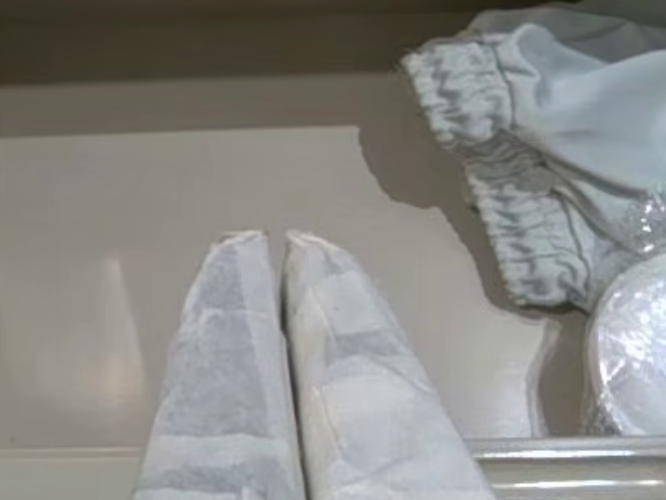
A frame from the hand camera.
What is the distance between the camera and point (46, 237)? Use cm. approx. 53.8 cm
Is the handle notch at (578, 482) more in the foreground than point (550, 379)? yes
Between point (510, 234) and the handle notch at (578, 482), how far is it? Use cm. approx. 24.6 cm
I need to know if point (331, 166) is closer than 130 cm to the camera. yes
